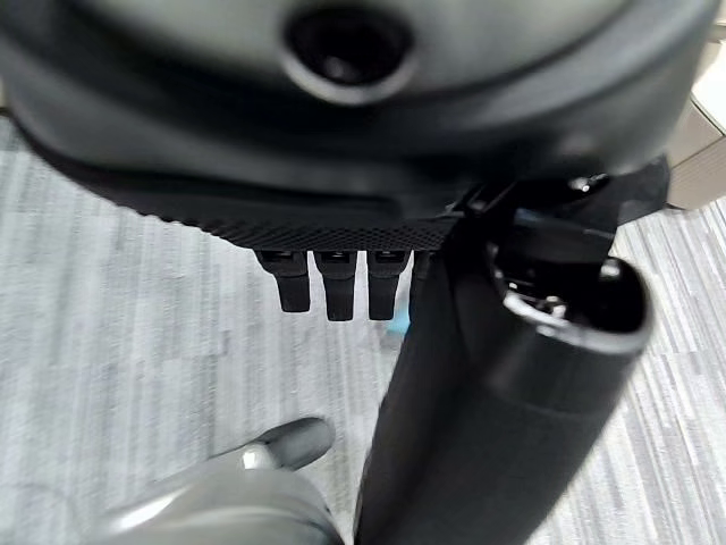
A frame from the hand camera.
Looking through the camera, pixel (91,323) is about 0.580 meters away.
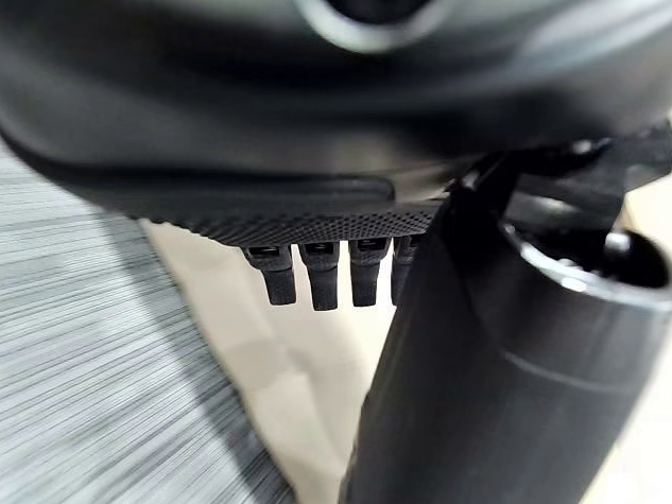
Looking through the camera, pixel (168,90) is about 0.054 meters away.
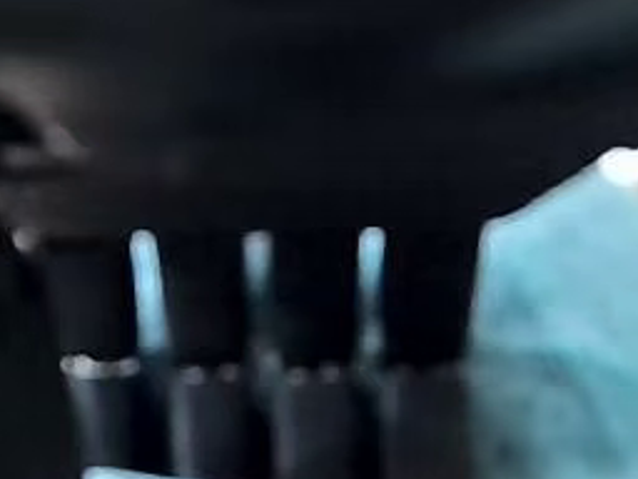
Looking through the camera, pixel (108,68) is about 0.059 meters away.
